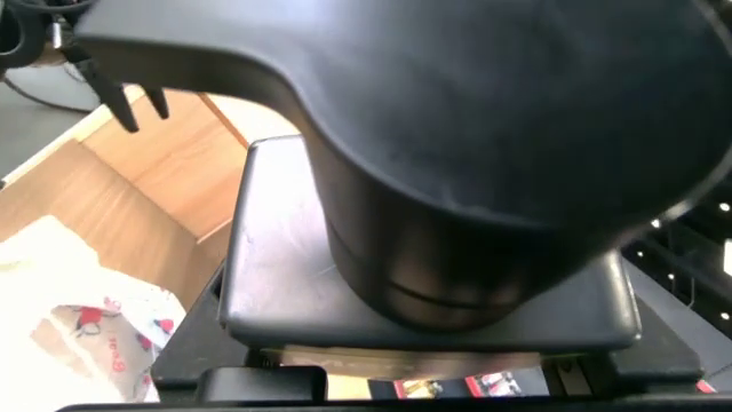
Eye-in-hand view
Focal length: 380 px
Input: How far would I have to move to get from the point at [70, 213] to the point at [110, 350] in a straight line in mm?
Output: 243
Input: How far would I have to move to get from the point at [127, 332] to the point at [112, 350] in a straight line in mm?
Output: 41
Input: How far would I have to move to get from the point at [86, 187] to the point at [93, 133] in a straight line in mm?
Output: 143
Input: Distance of the point at [93, 133] from the lens in mm?
Output: 754
Input: Can you tell how far the point at [70, 213] is from the camera in mm?
Output: 611
Input: How far off is the point at [127, 332] from whoever took this picture in mm?
Output: 572
Input: What's the depth to the point at [86, 187] in mm?
Output: 678
